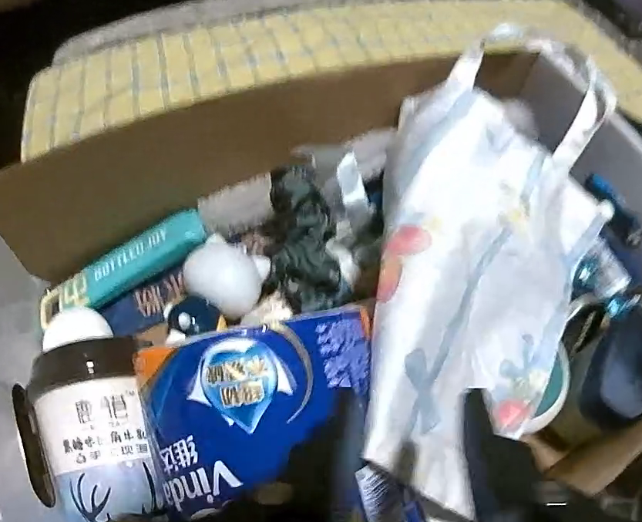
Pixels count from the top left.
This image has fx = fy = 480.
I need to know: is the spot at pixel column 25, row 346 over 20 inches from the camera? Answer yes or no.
No.

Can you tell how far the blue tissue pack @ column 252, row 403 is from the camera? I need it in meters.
0.143

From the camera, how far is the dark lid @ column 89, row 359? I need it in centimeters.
19.3

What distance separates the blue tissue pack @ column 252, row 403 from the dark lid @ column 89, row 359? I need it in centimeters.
9.7

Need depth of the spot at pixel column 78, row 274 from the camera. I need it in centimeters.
29.3

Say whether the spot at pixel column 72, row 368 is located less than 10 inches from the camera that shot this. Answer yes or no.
Yes.

